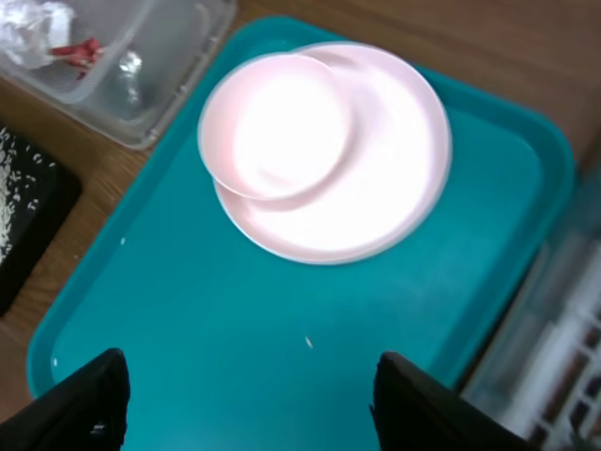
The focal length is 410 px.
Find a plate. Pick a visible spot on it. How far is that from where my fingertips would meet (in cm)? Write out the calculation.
Where the fingertips would meet: pixel (248, 373), depth ≈ 9.5 cm
Plate: pixel (332, 226), depth ≈ 32.1 cm
Forward = object depth - fingertip depth = 32.1 - 9.5 = 22.6 cm
Right of the fingertips ≈ 6.6 cm
Down from the fingertips ≈ -3.3 cm
Total distance = √(forward² + right² + down²) = √(22.6² + 6.6² + (-3.3)²) = 23.8 cm
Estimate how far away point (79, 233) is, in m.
0.402
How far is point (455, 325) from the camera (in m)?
0.282
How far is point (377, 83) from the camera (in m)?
0.335
